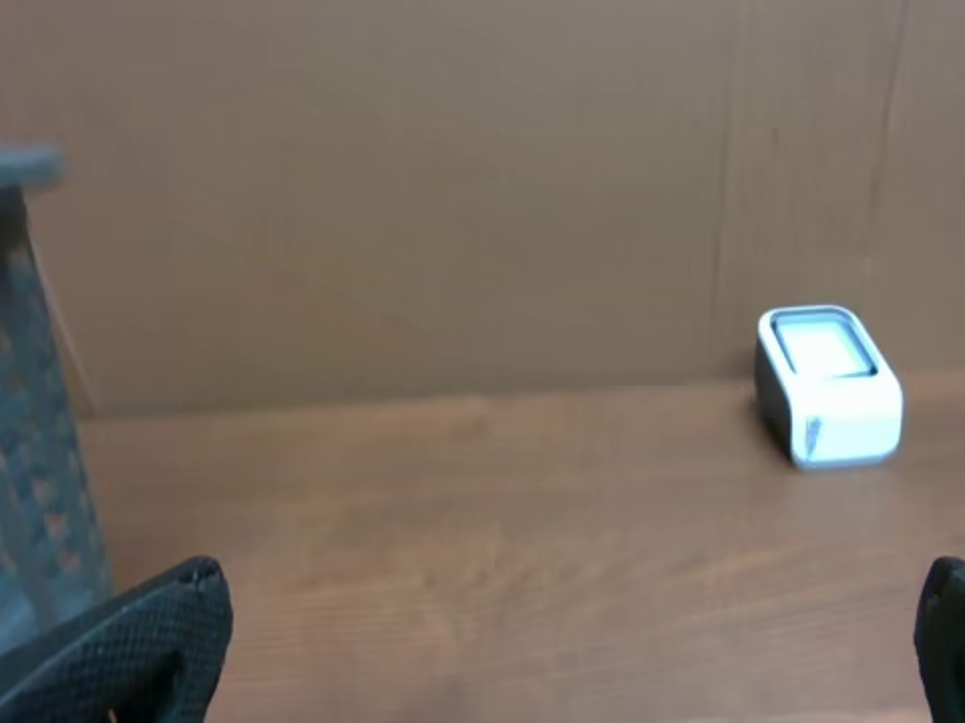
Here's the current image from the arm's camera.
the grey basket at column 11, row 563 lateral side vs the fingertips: left
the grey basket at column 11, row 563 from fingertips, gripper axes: 9.3 inches to the left / 4.9 inches down / 5.5 inches forward
